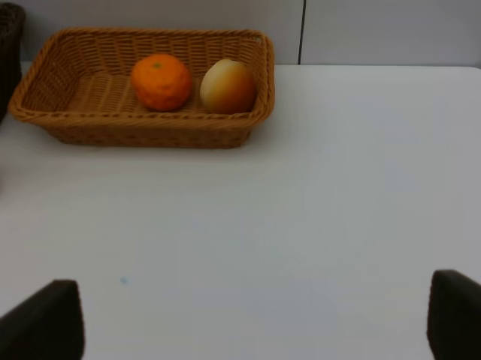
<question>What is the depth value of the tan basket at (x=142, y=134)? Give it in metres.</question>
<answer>0.529</answer>
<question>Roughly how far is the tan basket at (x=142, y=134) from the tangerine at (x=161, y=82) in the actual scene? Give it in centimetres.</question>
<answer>7.5</answer>
